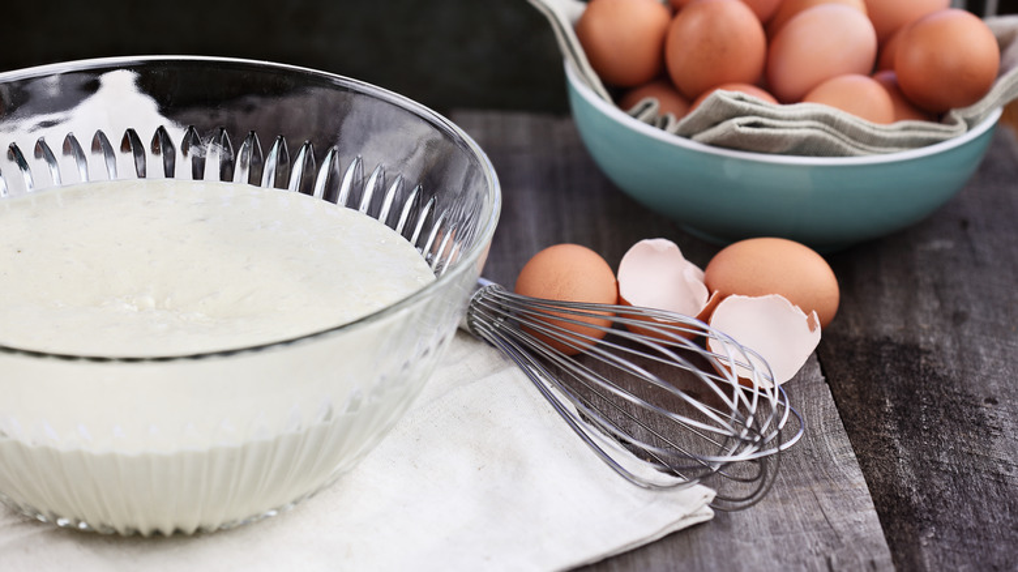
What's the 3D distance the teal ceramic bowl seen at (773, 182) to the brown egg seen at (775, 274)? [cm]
7.0 centimetres

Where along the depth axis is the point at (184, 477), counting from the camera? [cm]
53.8 centimetres

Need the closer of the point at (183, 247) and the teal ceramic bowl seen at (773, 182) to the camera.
the point at (183, 247)

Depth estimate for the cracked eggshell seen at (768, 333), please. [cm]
67.1 centimetres

